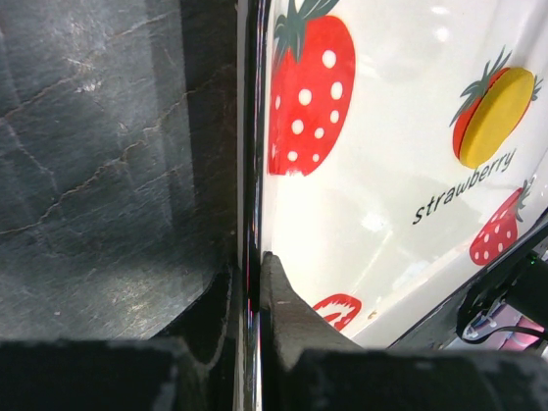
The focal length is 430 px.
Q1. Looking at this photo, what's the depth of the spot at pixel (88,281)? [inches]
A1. Estimated at 4.5 in.

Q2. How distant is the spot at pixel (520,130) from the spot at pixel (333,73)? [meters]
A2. ~0.189 m

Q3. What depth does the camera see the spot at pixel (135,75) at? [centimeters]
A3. 9.4 cm or so.

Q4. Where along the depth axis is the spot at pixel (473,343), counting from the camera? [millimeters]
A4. 511 mm from the camera.

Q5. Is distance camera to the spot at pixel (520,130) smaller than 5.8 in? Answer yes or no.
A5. No.

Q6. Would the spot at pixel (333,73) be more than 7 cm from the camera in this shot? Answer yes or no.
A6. Yes.

